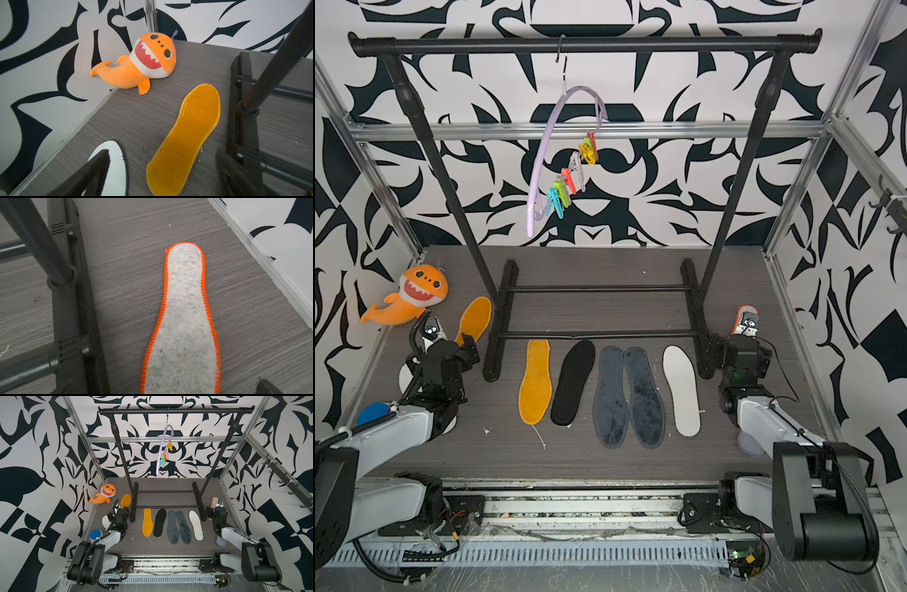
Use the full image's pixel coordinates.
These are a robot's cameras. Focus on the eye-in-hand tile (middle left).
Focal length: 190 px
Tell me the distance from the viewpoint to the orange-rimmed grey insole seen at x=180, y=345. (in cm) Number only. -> 19.5
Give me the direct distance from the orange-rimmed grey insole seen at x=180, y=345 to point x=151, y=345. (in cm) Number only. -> 3.1
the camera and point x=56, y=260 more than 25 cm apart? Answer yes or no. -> no
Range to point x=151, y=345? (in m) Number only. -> 0.197
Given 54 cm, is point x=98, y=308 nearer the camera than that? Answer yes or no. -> yes
